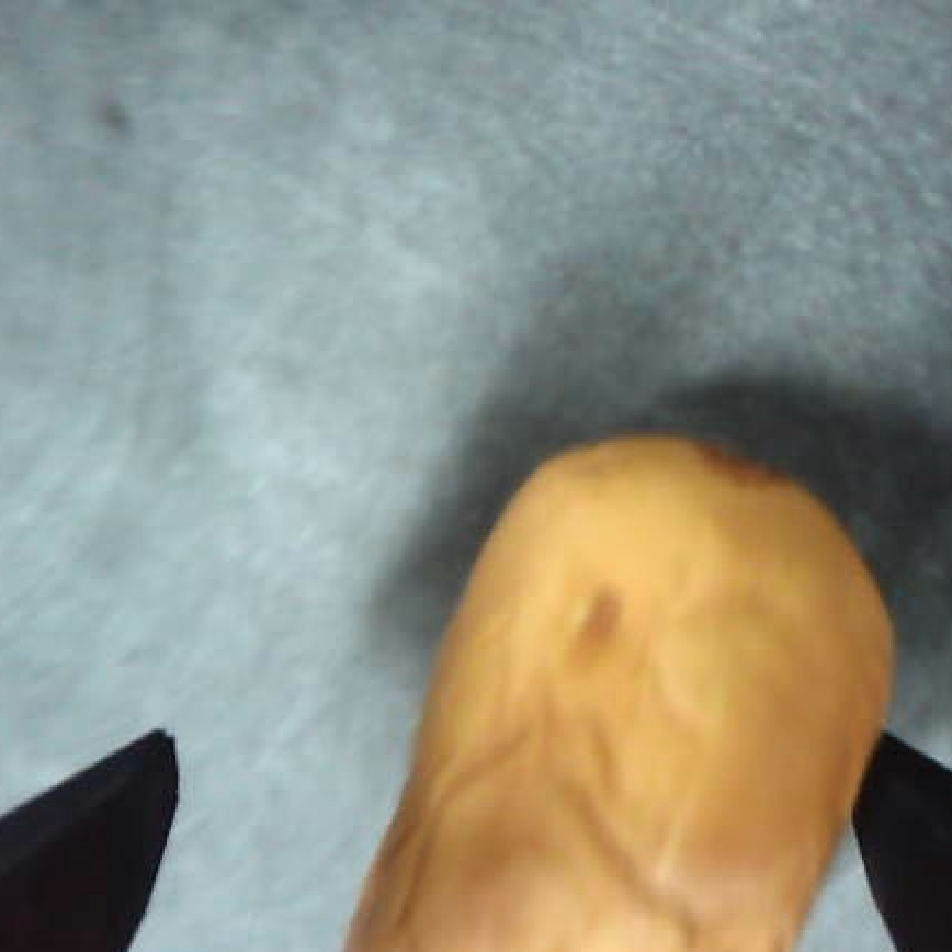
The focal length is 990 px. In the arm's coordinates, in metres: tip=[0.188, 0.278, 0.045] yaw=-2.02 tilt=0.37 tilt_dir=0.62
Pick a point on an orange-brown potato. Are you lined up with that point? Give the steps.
Orange-brown potato: pixel (656, 703)
Where the gripper would land: (519, 760)
Error right in the picture ≈ 0.020 m
Error up in the picture ≈ 0.018 m
Picture right, in the arm's axes = (cos(yaw), sin(yaw)) = (cos(-2.02), sin(-2.02)) = (-0.434, -0.901)
Picture up, in the arm's axes = (-sin(yaw), cos(yaw)) = (0.901, -0.434)
Move = error right * picture right + error up * picture up = 0.020 * (-0.434, -0.901) + 0.018 * (0.901, -0.434) = (0.008, -0.026) m
Target = tip + move = (0.188, 0.278) + (0.008, -0.026) = (0.196, 0.252) m
Distance to move = sqrt(0.008^2 + (-0.026)^2) = 0.027 m
Lined up (within 0.02 m)? 0.027 >= 0.02, so no
